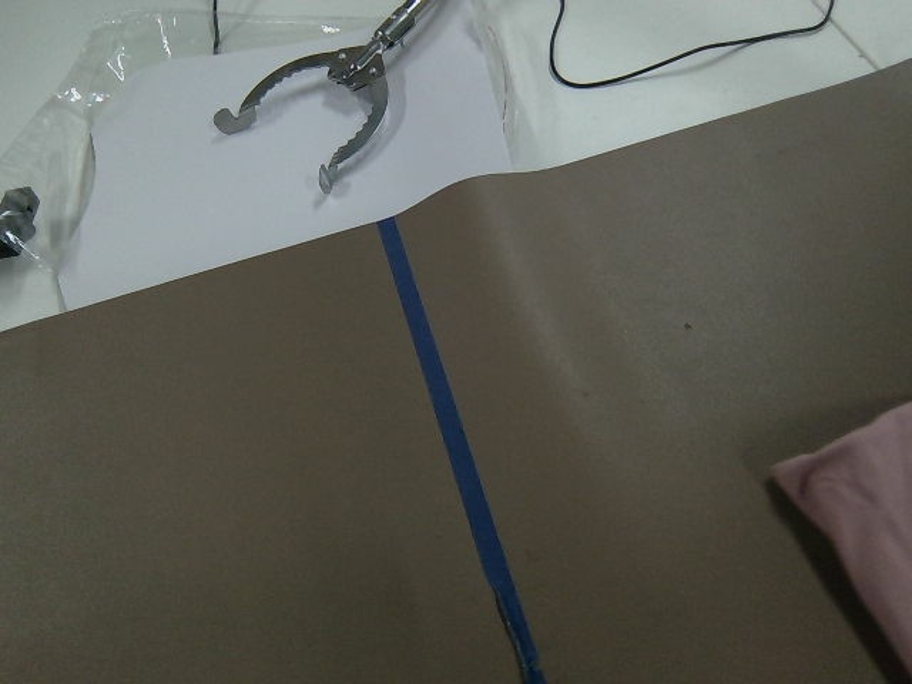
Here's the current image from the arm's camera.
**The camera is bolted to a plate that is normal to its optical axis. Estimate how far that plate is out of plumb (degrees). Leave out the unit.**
61

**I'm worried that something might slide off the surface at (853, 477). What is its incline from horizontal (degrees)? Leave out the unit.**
7

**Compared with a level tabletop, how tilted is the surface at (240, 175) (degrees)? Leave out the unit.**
1

